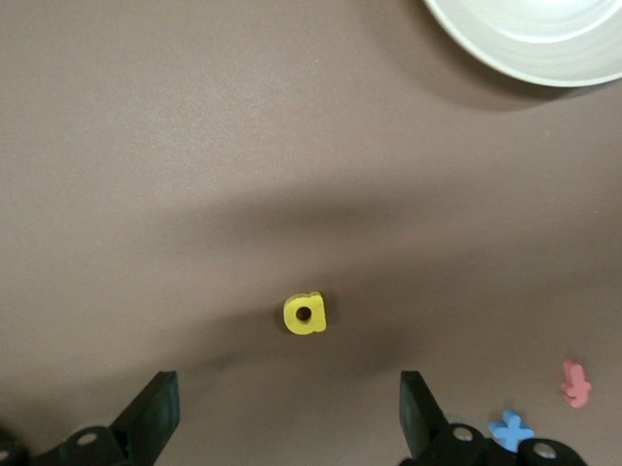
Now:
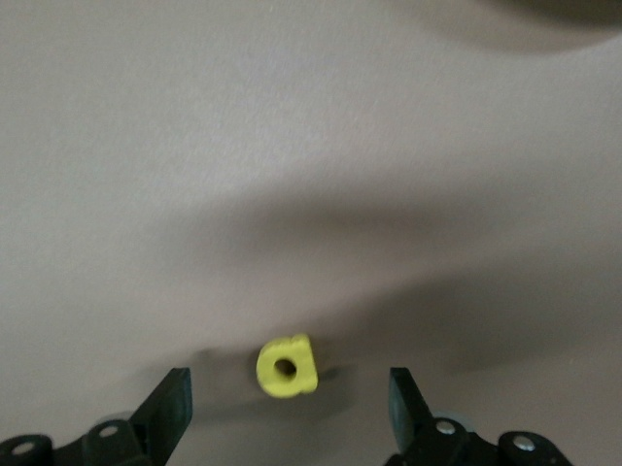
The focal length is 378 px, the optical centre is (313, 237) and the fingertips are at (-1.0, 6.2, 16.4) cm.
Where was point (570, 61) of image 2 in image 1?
[510, 117]
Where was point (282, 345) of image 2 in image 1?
[302, 298]
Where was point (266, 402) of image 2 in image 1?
[289, 338]
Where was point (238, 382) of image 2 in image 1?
[267, 325]
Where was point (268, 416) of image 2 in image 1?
[291, 348]
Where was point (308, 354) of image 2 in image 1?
[321, 305]
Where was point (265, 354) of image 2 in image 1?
[290, 304]
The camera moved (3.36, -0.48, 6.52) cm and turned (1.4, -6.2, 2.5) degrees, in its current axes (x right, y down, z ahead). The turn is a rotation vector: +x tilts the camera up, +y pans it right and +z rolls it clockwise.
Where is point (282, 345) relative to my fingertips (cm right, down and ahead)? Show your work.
Match in image 1: (302, 298)
Lens distortion: small
Without the rotation = (302, 298) rotated by (-1.4, 6.2, -2.5) degrees = (346, 307)
Parallax in x = 346 - 282 = 64 px
Pixels from centre = 346 - 313 = 33 px
Depth = (focal length * move right - pixels from centre * move ahead) / parallax = (378 * 3.36 - 33 * 6.52) / 64 = (1270.08 - 215.16) / 64 = 1054.92 / 64 = 16.5 cm
Right of the camera = (x - centre x) * depth / focal length = (282 - 313) * 16.5 / 378 = -1.4 cm
Down from the camera = (y - centre y) * depth / focal length = (345 - 237) * 16.5 / 378 = 4.7 cm
From the fingertips = (right, down, depth) - fingertips = (-1.4, 4.7, 16.5) - (-1.0, 6.2, 16.4) = (-0.4, -1.5, 0.1) cm
Between the fingers? maybe
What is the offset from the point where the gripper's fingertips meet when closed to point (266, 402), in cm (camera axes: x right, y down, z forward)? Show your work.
Match in image 1: (289, 338)
Lens distortion: small
Without the rotation = (289, 338) rotated by (-1.4, 6.2, -2.5) degrees = (335, 348)
Parallax in x = 335 - 266 = 69 px
Pixels from centre = 335 - 313 = 22 px
Depth = (focal length * move right - pixels from centre * move ahead) / parallax = (378 * 3.36 - 22 * 6.52) / 69 = (1270.08 - 143.44) / 69 = 1126.64 / 69 = 16.3 cm
Right of the camera = (x - centre x) * depth / focal length = (266 - 313) * 16.3 / 378 = -2.0 cm
Down from the camera = (y - centre y) * depth / focal length = (402 - 237) * 16.3 / 378 = 7.1 cm
From the fingertips = (right, down, depth) - fingertips = (-2.0, 7.1, 16.3) - (-1.0, 6.2, 16.4) = (-1.0, 0.9, -0.1) cm
Between the fingers? yes
